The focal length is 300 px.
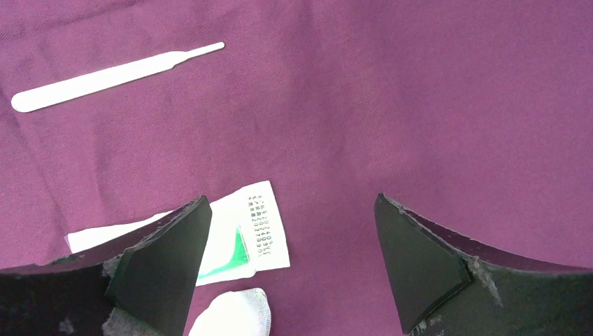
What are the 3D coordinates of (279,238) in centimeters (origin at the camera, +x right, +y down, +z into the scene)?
(-1.0, 4.6, 20.1)

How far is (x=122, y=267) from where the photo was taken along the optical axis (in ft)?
0.24

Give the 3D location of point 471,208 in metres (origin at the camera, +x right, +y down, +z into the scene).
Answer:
(0.129, 0.029, 0.220)

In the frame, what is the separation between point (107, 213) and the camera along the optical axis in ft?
0.61

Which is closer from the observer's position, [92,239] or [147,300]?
[147,300]

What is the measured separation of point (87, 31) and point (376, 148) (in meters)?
0.19

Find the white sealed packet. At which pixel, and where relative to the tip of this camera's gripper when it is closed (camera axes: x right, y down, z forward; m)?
(245, 239), offset (-0.030, 0.029, 0.047)

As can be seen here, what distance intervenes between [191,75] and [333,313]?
7.30 inches

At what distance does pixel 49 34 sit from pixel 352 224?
216 mm

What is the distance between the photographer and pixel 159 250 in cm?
9.3

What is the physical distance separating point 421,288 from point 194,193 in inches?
5.64

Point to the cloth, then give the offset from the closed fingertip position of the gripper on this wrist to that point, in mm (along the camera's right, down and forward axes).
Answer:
[419,105], offset (87, -60, 57)

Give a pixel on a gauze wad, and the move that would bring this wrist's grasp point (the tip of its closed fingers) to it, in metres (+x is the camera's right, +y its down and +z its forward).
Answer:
[233, 316], offset (-0.036, 0.074, 0.036)

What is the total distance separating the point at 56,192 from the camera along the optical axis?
181 mm

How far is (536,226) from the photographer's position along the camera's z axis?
0.23m

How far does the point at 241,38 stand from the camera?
0.19 meters

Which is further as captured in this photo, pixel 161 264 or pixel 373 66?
pixel 373 66

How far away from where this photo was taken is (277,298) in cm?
20.6

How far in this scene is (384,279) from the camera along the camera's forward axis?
0.22m

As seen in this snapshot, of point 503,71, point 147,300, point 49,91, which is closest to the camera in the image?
point 147,300
